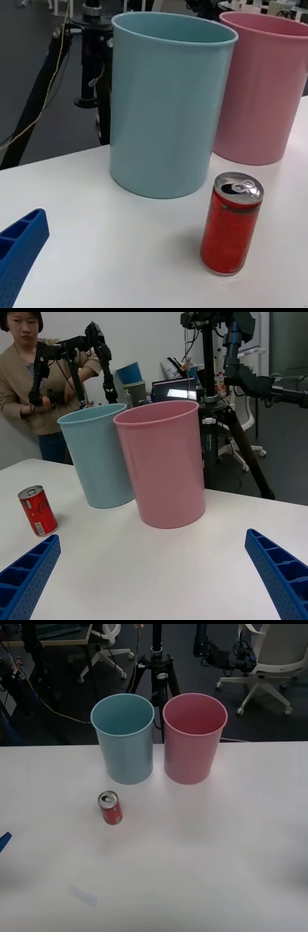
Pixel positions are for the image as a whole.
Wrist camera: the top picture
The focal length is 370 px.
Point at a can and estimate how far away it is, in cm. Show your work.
Pixel: (233, 224)
Endpoints: (220, 275), (242, 173)
Apparent size = √((242 - 220)² + (275 - 173)²) = 104 px
True size ≈ 11.3 cm
Distance from the camera = focal length · true size / apparent size = 370 · 11.3 / 104 = 40.2 cm
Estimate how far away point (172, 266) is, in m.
0.40
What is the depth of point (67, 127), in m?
2.46
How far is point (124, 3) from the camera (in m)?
5.86
